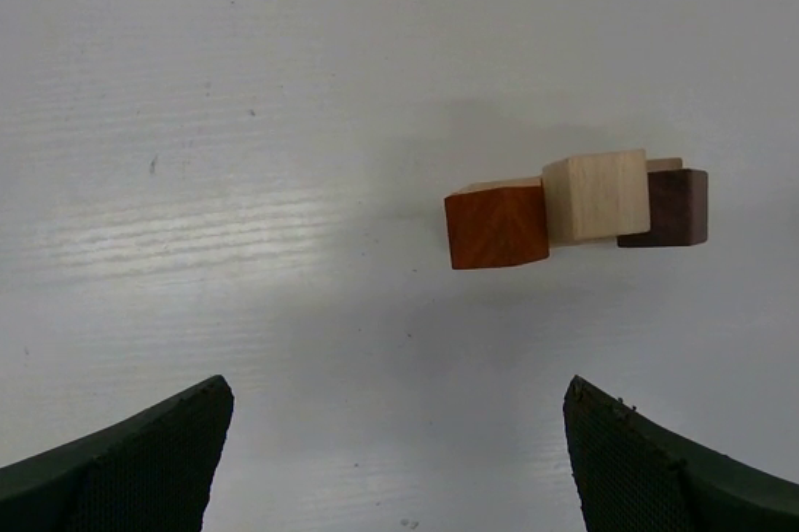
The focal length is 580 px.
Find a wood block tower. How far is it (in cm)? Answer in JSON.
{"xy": [578, 207], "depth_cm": 20.5}
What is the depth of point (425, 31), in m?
0.260
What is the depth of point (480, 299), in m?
0.280
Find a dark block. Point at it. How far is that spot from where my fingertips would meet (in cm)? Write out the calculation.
Where the fingertips would meet: at (393, 385), depth ≈ 14.9 cm
Dark block: at (665, 207), depth ≈ 22.4 cm
Ahead = object depth - fingertip depth = 22.4 - 14.9 = 7.5 cm
Right of the fingertips ≈ 10.4 cm
Down from the fingertips ≈ -6.1 cm
Straight-line distance = √(ahead² + right² + down²) = √(7.5² + 10.4² + (-6.1)²) = 14.2 cm
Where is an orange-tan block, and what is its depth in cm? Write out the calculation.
Pixel: (497, 228)
Edges: (448, 231), (545, 219)
Span in the image = √((545 - 448)² + (231 - 219)²) = 98 px
Real span ≈ 3.9 cm
Distance = focal length × real span / span in the image = 580 × 3.9 / 98 = 23.1 cm
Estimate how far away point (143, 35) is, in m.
0.248
